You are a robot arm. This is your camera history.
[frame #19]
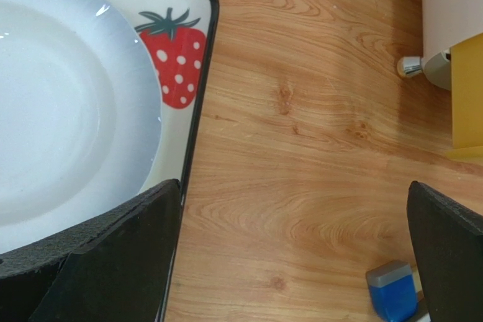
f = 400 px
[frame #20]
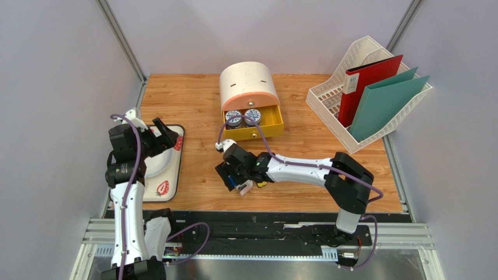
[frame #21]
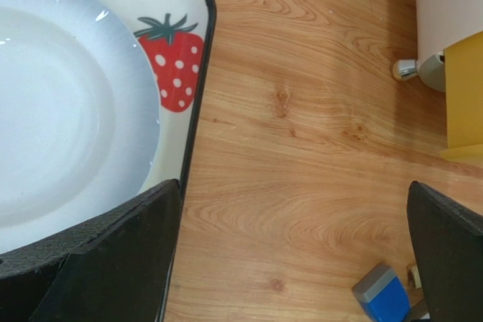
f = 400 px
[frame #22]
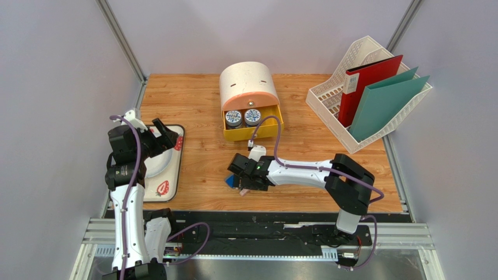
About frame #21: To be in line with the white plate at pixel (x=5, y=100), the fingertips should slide eight inches left.
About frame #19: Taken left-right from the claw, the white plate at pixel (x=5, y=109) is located eight inches left.
